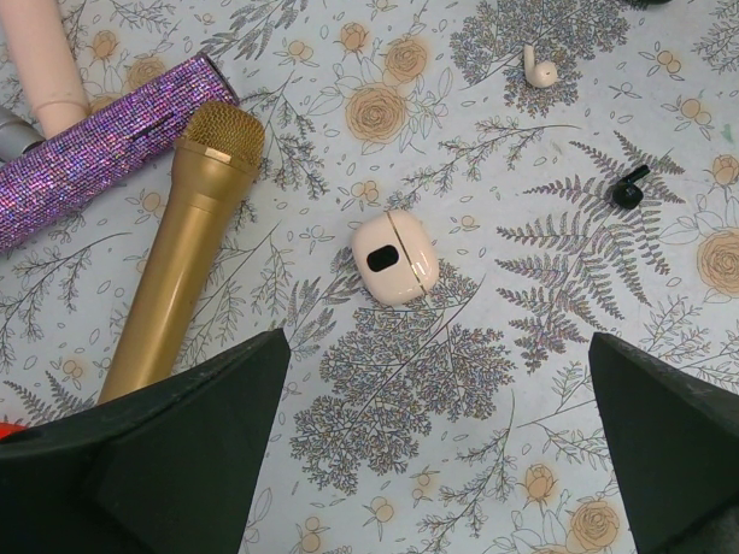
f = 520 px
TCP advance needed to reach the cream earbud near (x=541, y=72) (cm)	21.9
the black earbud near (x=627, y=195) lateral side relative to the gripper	right
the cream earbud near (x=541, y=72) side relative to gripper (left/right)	right
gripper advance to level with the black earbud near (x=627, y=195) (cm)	15.4
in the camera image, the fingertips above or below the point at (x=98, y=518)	above
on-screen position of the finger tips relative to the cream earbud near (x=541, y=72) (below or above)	below
